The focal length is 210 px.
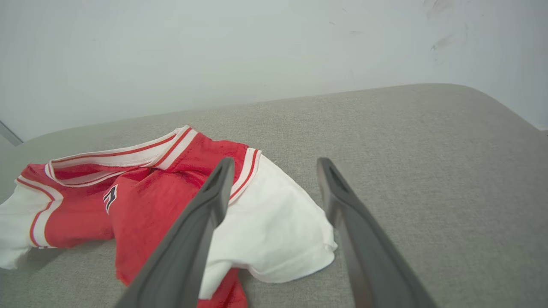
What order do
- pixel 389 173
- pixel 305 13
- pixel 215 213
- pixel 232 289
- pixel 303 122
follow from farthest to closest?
pixel 305 13, pixel 303 122, pixel 389 173, pixel 232 289, pixel 215 213

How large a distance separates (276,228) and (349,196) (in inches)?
4.43

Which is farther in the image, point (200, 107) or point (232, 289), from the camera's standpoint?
point (200, 107)

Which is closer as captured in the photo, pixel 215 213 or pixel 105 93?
pixel 215 213

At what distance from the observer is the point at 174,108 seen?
635 mm

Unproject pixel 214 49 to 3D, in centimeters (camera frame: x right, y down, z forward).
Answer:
(-14.6, -25.5, 52.0)

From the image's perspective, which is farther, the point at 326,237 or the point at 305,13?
the point at 305,13

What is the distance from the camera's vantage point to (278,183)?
214 mm

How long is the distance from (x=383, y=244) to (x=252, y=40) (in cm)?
53.7

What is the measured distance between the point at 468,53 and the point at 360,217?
0.663 metres

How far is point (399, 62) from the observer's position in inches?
20.20

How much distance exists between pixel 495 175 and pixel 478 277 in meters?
0.124

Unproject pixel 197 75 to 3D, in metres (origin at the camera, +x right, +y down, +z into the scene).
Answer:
(-0.205, -0.207, 0.566)

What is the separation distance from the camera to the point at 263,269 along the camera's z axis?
0.166m

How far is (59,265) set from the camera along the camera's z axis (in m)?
0.210

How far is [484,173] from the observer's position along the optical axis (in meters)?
0.218

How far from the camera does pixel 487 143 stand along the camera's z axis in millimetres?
249

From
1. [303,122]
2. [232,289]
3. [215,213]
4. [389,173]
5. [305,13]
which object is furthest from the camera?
[305,13]

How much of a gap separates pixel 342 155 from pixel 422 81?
45.0 centimetres

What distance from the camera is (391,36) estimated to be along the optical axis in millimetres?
477

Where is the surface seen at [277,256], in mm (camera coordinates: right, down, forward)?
(4, 85, 169)

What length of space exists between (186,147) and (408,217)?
24.0cm

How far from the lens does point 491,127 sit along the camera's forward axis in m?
0.270
